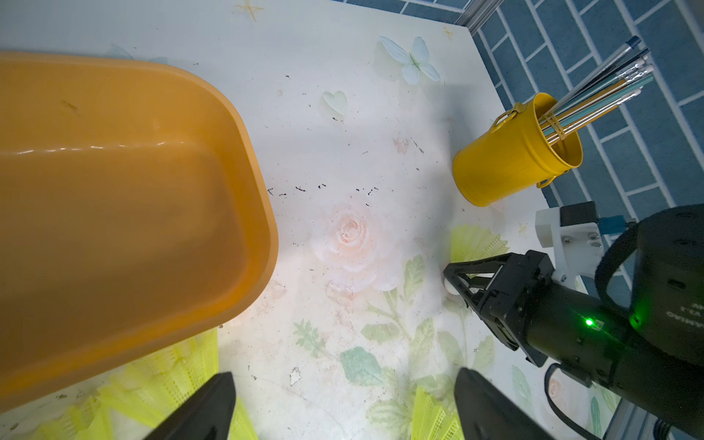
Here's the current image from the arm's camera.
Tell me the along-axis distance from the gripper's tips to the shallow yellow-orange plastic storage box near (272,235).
about 9.8 cm

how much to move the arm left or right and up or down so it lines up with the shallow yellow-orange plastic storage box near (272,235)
5.2 cm left, then 0.6 cm up

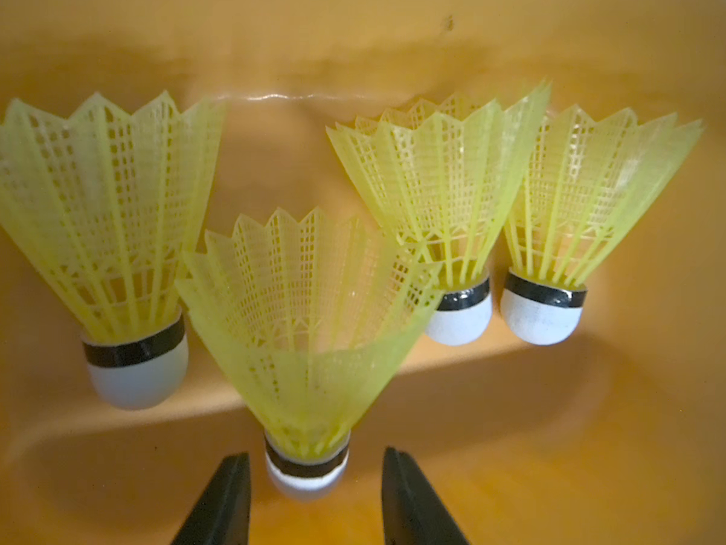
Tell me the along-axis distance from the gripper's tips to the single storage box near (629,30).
about 6.2 cm

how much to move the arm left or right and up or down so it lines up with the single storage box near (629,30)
8.8 cm right, then 8.3 cm up

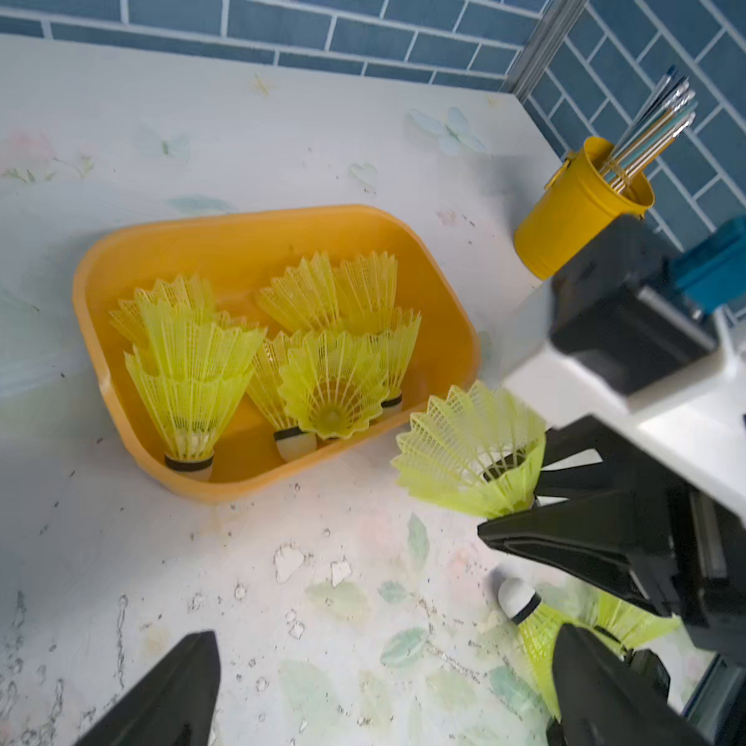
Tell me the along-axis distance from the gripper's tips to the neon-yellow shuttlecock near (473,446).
about 10.1 cm

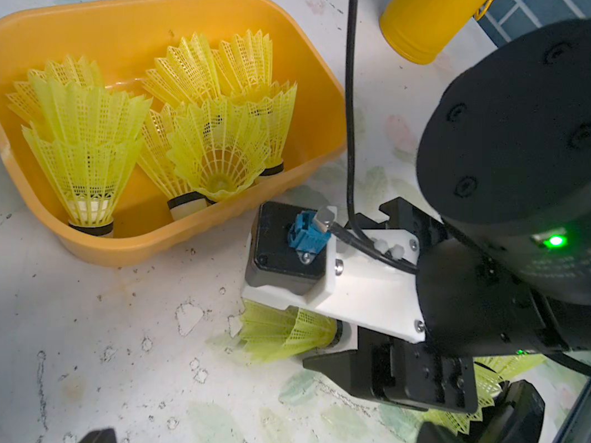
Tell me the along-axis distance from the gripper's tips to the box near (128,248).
about 11.2 cm

